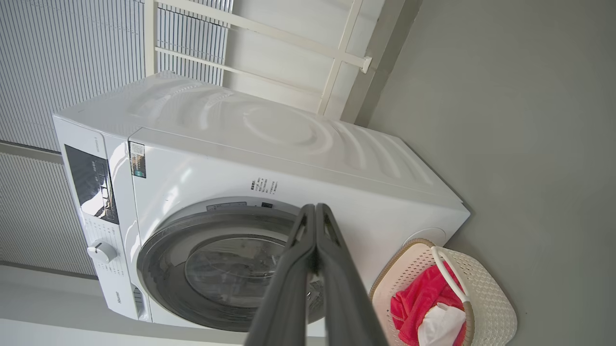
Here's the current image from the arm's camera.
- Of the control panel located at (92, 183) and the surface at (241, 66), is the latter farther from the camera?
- Yes
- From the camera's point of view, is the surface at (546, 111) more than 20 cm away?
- Yes
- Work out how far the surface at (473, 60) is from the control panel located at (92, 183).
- I'd say 91.8 cm.
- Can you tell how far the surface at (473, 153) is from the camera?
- 56.7 cm.
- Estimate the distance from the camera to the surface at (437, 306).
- About 47.9 cm from the camera.
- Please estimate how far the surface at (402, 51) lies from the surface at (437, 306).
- Looks like 101.1 cm.
